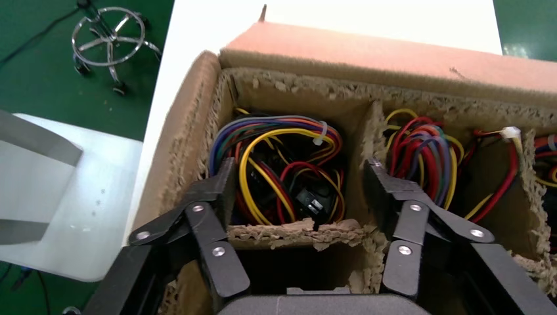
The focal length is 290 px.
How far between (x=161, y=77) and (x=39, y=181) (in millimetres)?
563

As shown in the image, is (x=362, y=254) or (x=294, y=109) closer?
(x=362, y=254)

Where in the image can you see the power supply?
(289, 170)

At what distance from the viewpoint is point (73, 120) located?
48.98 inches

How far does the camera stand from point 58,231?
81.5cm

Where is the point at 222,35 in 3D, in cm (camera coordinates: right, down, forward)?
(-9.8, -21.1, 48.0)

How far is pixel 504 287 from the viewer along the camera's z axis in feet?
0.237

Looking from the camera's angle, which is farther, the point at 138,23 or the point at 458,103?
the point at 138,23

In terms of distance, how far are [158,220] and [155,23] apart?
1.544 meters

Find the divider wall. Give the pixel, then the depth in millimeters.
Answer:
(373, 157), 150 millimeters

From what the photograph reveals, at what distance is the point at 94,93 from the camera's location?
1.276m

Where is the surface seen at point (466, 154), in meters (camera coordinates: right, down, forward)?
(0.126, -0.004, 0.193)

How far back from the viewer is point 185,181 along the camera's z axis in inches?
5.41

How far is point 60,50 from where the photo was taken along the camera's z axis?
133.9cm

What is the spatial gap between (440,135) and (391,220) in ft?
0.234

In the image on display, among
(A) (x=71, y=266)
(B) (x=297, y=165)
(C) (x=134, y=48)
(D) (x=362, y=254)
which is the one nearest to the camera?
(D) (x=362, y=254)

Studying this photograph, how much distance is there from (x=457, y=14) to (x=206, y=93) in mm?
529

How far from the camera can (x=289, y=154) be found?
0.606ft

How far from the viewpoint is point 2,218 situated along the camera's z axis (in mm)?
675
